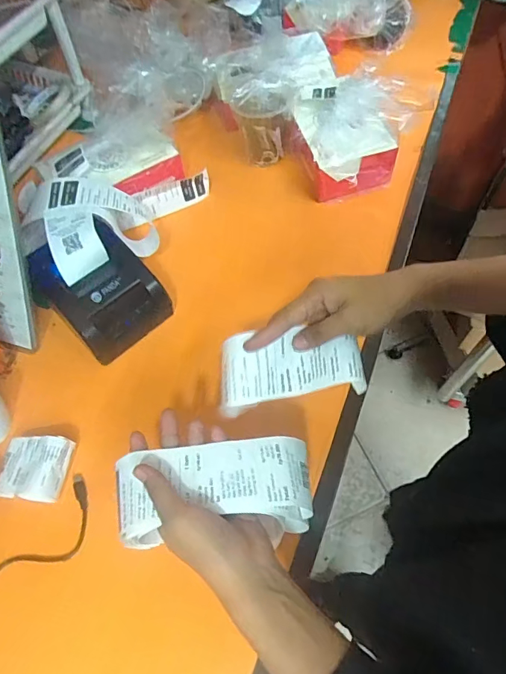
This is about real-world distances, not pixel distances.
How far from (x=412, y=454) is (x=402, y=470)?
0.057m

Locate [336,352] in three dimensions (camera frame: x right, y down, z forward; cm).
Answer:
(6.5, 1.2, 34.3)

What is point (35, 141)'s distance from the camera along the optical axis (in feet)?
2.234

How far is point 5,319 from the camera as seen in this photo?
1.682 feet

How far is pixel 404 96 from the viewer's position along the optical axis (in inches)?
22.79

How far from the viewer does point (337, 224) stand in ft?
2.095

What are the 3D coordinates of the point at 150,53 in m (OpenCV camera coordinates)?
(-0.169, -0.468, 0.720)

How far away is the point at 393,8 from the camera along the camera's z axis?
0.708 meters

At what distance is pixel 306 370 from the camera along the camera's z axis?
354 mm

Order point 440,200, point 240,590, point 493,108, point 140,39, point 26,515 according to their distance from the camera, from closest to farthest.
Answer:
point 240,590, point 26,515, point 140,39, point 493,108, point 440,200

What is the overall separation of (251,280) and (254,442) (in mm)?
323

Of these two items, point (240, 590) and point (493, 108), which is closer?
point (240, 590)

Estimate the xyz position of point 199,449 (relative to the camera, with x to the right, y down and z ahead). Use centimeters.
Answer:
(-4.1, 8.7, 33.5)

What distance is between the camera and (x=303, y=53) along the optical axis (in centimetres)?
65.4

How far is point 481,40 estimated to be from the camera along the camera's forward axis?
90.6 cm

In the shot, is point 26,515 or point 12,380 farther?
point 12,380

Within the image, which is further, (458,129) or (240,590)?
(458,129)

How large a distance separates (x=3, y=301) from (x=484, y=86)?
1109 mm

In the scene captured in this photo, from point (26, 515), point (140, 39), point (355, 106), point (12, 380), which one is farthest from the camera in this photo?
point (140, 39)

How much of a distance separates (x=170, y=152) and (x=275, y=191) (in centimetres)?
15.6

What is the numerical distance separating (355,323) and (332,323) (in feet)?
0.057

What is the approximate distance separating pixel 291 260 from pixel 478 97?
2.527 ft

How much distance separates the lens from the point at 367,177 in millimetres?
595
